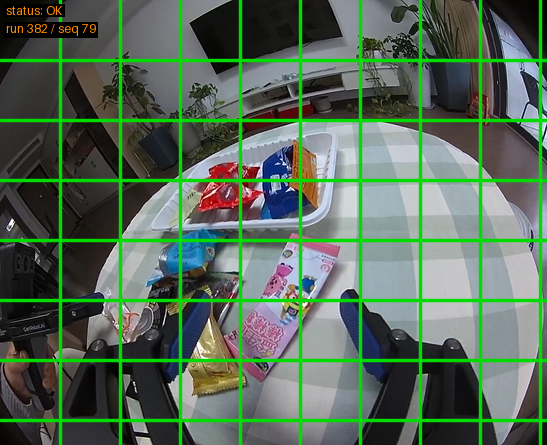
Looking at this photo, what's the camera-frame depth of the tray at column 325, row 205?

The range from the camera to the tray at column 325, row 205 is 185 mm.

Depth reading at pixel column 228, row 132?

The camera is separated from pixel column 228, row 132 by 1909 mm.

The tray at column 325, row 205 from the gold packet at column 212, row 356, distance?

The distance of the tray at column 325, row 205 from the gold packet at column 212, row 356 is about 160 mm.

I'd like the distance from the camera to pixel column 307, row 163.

Relative to the camera, pixel column 307, row 163 sits at a depth of 258 mm.

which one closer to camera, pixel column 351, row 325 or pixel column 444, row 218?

In this photo, of pixel column 351, row 325 and pixel column 444, row 218, the one closer to the camera is pixel column 351, row 325.

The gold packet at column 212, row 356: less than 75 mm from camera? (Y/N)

N

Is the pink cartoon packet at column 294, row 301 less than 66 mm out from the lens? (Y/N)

N

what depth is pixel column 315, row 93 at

Along the camera's viewing axis, pixel column 315, row 93 is 1569 mm out.

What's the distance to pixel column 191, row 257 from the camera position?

Along the camera's viewing axis, pixel column 191, row 257 is 179 mm out.

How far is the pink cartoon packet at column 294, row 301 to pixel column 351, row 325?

The straight-line distance between the pink cartoon packet at column 294, row 301 and pixel column 351, row 325 is 61 mm.

